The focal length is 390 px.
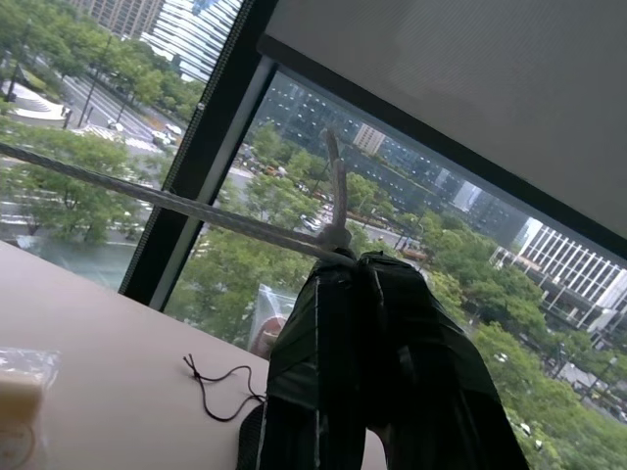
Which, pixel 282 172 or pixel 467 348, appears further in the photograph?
pixel 282 172

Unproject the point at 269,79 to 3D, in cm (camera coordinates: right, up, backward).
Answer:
(-7.3, 27.8, -68.7)

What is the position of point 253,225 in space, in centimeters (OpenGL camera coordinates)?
(-1.4, 0.2, -9.6)

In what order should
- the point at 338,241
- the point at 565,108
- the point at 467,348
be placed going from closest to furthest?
the point at 467,348, the point at 338,241, the point at 565,108

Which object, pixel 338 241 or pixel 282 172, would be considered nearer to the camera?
pixel 338 241

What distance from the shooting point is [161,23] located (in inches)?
28.07

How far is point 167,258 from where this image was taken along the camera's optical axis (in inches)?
31.48

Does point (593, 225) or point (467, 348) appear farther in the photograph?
point (593, 225)

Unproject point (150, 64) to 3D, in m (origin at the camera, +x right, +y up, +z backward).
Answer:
(-0.314, 0.336, -0.749)

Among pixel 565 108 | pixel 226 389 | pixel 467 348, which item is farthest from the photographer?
pixel 565 108

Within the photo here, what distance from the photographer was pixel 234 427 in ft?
1.327

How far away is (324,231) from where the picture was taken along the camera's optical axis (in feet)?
0.313

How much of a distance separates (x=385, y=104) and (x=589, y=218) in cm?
40.4

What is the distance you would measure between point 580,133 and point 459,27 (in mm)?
257

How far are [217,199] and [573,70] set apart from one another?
671 mm

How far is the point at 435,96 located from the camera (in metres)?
0.629

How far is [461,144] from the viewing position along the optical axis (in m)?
0.646

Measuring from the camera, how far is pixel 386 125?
2.299ft

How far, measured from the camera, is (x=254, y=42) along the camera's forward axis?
2.097 ft

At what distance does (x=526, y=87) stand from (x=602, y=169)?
0.186 m

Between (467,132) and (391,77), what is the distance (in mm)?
157

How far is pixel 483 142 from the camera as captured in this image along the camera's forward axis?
645mm

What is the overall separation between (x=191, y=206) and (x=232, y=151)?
2.202ft
